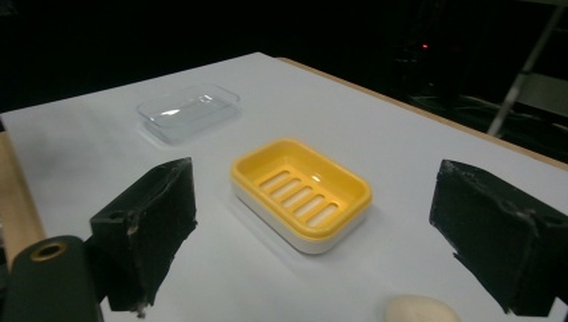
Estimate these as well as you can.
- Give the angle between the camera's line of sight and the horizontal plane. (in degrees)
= 37
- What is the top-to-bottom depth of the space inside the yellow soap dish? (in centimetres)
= 2.7
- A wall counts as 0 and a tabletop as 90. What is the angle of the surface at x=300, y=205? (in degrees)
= 88
